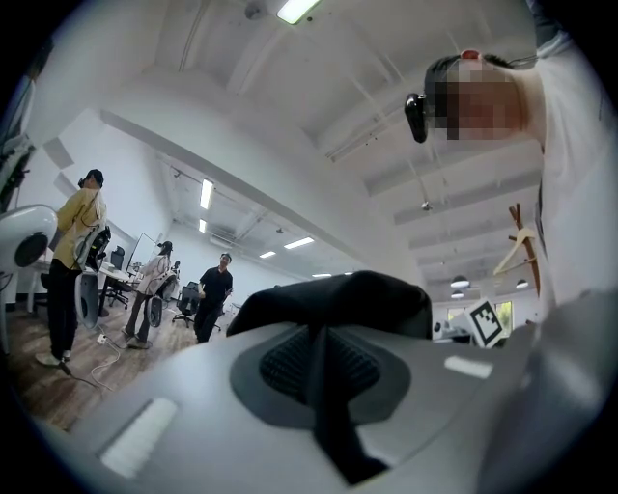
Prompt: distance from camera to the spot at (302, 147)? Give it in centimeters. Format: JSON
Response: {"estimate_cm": 186.6}

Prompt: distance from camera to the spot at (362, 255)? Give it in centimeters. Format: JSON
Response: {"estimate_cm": 243.2}

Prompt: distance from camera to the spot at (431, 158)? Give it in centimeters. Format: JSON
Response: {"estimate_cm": 193.1}

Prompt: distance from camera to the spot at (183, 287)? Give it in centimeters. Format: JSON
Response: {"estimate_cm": 269.8}

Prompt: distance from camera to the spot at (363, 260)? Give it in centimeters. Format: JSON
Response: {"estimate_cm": 261.8}

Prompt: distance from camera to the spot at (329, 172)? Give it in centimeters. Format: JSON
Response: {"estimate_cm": 217.2}

